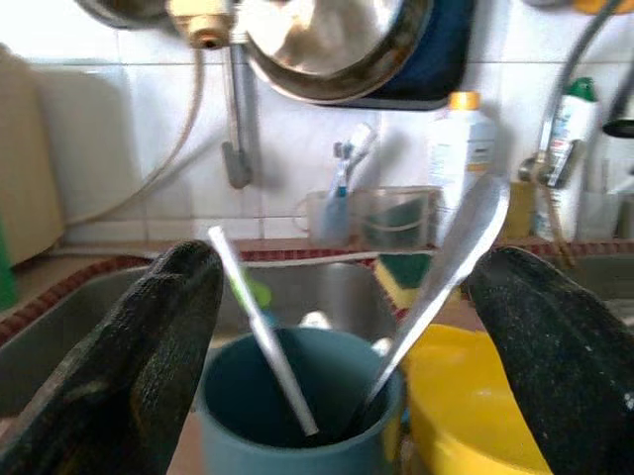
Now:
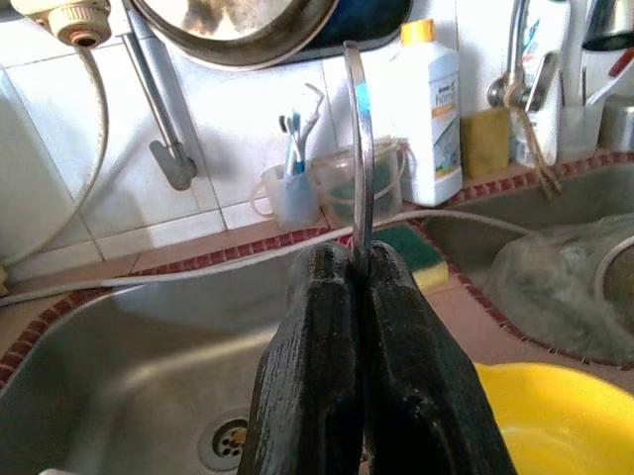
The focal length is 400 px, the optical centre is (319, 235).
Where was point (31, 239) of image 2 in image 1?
[94, 207]
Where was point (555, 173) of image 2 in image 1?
[571, 250]
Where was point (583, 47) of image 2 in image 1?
[603, 129]
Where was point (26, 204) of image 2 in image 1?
[101, 175]
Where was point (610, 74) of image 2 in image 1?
[630, 173]
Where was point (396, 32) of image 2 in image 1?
[446, 98]
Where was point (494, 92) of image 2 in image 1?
[524, 169]
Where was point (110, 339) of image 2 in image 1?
hidden
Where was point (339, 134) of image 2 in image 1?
[381, 174]
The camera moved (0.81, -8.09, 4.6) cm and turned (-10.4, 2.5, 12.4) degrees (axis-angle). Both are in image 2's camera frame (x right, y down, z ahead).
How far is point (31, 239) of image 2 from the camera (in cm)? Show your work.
Same point in image 1: (94, 207)
Lens distortion: small
With the camera's turn undone = (94, 207) rotated by (10.4, -2.5, -12.4) degrees = (57, 185)
Parallax in y = 185 - 239 = -54 px
Pixels from centre = 185 - 235 = -50 px
Depth = (focal length × move down - pixels from centre × move ahead) / parallax = (400 × (-8.09) - (-50) × 4.6) / (-54) = (-3236 - (-230)) / (-54) = -3006 / (-54) = 55.7 cm
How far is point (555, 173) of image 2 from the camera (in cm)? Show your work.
Same point in image 1: (571, 250)
Lens distortion: small
With the camera's turn undone = (571, 250) rotated by (10.4, -2.5, -12.4) degrees = (542, 125)
Parallax in y = 125 - 173 = -48 px
Pixels from centre = 125 - 235 = -110 px
Depth = (focal length × move down - pixels from centre × move ahead) / parallax = (400 × (-8.09) - (-110) × 4.6) / (-48) = (-3236 - (-506)) / (-48) = -2730 / (-48) = 56.9 cm
